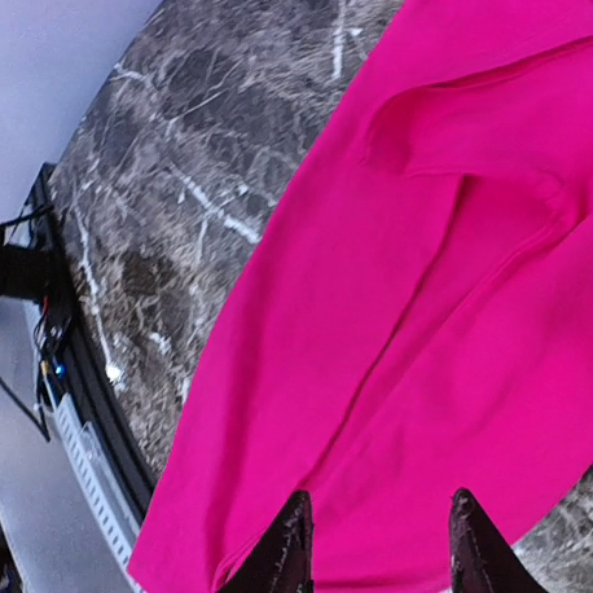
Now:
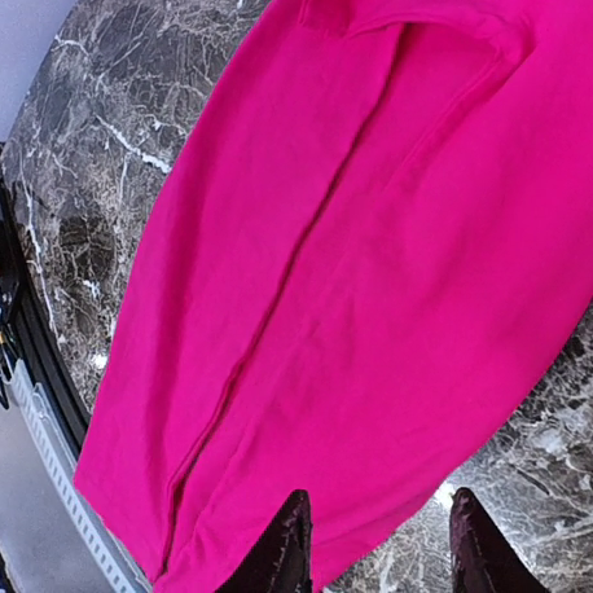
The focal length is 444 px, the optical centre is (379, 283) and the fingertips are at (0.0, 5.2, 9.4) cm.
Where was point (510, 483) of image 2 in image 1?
[583, 563]
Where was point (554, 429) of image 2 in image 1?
out of view
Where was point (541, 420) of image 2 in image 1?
out of view
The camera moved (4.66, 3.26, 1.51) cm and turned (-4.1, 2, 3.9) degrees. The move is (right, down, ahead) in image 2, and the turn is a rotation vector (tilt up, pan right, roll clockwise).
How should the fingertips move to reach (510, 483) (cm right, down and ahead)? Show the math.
In image 1: (583, 563)
Lens distortion: too large to triangulate
Depth by eye ≈ 16.8 cm
Right of the camera ≈ 5.5 cm
Down from the camera ≈ 8.4 cm
Offset = (right, down, depth) - fingertips = (5.5, 8.4, 16.8) - (0.0, 5.2, 9.4) = (5.5, 3.2, 7.4) cm
Between the fingers? no
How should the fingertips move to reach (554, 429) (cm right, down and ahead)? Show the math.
In image 1: out of view, so can't triangulate
Depth by eye ≈ 16.2 cm
Right of the camera ≈ 7.0 cm
Down from the camera ≈ 5.8 cm
Offset = (right, down, depth) - fingertips = (7.0, 5.8, 16.2) - (0.0, 5.2, 9.4) = (7.0, 0.6, 6.8) cm
Between the fingers? no
